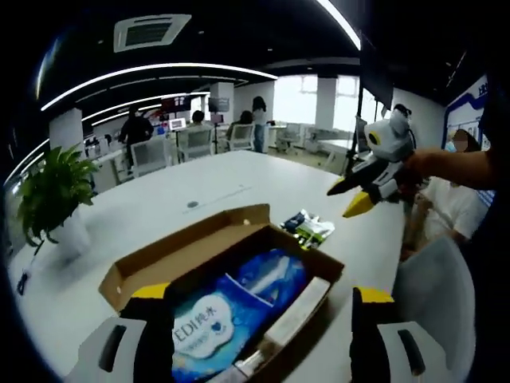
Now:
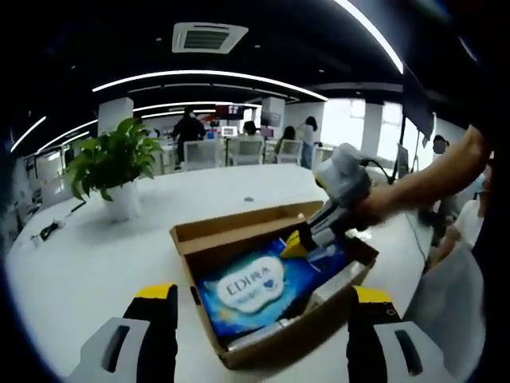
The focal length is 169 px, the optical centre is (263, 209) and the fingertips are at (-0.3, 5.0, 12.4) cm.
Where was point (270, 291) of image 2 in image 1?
[219, 334]
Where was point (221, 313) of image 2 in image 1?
[175, 359]
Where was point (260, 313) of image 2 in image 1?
[214, 358]
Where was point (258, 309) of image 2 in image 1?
[211, 354]
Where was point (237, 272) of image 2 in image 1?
[182, 316]
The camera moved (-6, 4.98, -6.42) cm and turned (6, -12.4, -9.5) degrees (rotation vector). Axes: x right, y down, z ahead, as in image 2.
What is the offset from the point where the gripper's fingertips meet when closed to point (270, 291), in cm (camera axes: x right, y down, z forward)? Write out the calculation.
Same point in image 1: (219, 334)
Lens distortion: too large to triangulate
Depth by eye ≈ 23.5 cm
Right of the camera ≈ 1.0 cm
Down from the camera ≈ 12.2 cm
Offset = (right, down, depth) - fingertips = (1.0, 12.2, 23.5) - (-0.3, 5.0, 12.4) = (1.3, 7.2, 11.1) cm
Is that point where the fingertips would close? no
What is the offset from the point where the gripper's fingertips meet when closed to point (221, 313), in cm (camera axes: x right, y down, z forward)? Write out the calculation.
Same point in image 1: (175, 359)
Lens distortion: too large to triangulate
Depth by eye ≈ 20.1 cm
Right of the camera ≈ -6.0 cm
Down from the camera ≈ 14.5 cm
Offset = (right, down, depth) - fingertips = (-6.0, 14.5, 20.1) - (-0.3, 5.0, 12.4) = (-5.7, 9.5, 7.7) cm
Is that point where the fingertips would close? no
